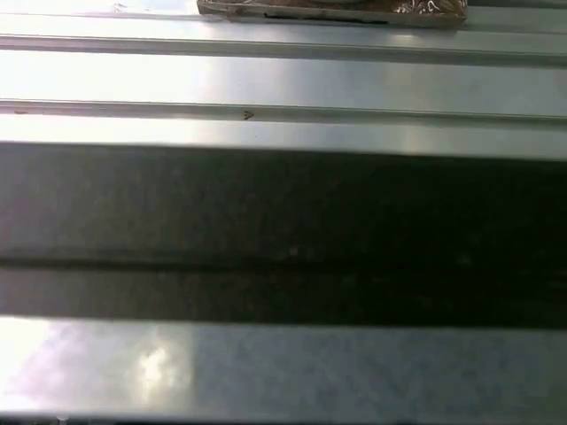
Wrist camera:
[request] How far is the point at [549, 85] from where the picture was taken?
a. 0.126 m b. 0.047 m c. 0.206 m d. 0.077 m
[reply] c.
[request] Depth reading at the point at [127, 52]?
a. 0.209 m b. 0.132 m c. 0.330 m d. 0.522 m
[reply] a.
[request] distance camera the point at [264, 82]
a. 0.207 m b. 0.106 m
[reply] a.
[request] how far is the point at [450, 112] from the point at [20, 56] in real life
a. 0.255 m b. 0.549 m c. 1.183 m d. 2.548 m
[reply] a.
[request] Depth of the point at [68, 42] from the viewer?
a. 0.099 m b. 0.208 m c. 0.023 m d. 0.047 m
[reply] b.
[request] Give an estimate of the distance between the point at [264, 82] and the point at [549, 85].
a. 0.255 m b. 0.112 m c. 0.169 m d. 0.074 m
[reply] c.
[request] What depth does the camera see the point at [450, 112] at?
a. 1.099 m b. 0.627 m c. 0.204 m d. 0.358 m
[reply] c.
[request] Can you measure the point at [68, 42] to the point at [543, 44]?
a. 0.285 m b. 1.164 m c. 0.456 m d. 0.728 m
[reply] a.
